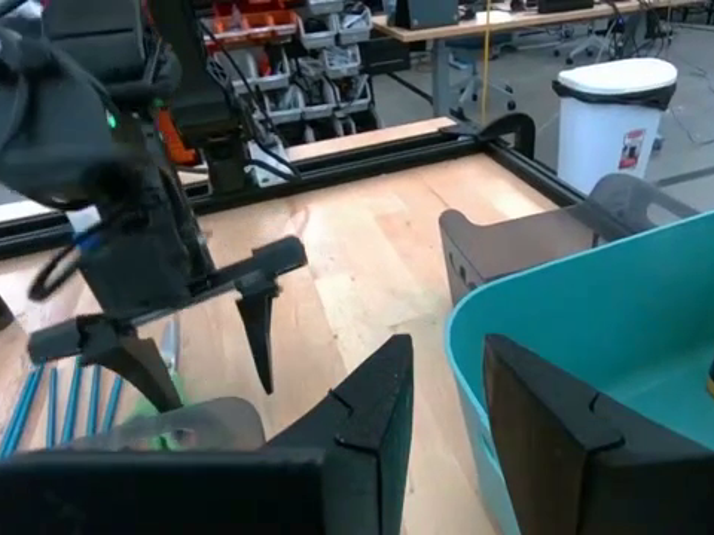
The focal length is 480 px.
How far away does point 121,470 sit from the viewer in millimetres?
36

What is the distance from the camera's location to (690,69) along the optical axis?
145.10 inches

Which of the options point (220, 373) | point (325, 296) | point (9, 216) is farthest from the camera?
point (9, 216)

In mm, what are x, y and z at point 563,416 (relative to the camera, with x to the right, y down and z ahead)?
(29, 21, 64)

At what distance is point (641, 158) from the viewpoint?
1.904 m

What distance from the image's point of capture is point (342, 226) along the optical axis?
1.880ft

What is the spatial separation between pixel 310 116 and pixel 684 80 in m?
3.112

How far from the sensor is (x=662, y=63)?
1.859 meters

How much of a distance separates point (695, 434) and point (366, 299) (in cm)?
27.8

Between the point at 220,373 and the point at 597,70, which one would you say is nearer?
the point at 220,373

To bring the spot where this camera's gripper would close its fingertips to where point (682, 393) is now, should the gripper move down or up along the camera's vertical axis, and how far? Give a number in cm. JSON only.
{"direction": "down", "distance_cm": 6.8}

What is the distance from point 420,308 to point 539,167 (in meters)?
0.292

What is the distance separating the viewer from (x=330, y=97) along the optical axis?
7.389 ft

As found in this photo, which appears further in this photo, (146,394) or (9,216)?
(9,216)

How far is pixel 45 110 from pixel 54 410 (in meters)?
0.250

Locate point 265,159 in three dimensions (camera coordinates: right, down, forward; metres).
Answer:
(-0.127, -0.152, 0.693)

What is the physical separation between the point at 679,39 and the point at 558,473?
5847 mm

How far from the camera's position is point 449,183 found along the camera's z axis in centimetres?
63.4

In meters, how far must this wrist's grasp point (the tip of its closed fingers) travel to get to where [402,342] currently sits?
0.014

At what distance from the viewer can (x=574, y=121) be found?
1.835m

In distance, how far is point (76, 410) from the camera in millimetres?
389

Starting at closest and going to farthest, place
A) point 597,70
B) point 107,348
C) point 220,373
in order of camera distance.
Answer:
point 107,348, point 220,373, point 597,70

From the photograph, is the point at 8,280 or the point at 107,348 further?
the point at 8,280

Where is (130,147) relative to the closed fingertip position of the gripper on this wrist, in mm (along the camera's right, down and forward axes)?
(-142, -84, 162)

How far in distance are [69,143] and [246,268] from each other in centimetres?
12.4

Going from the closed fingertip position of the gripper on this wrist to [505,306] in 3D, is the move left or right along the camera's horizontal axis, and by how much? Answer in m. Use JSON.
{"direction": "right", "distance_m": 0.062}

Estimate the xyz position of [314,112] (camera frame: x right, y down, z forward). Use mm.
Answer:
(-188, -712, 2227)
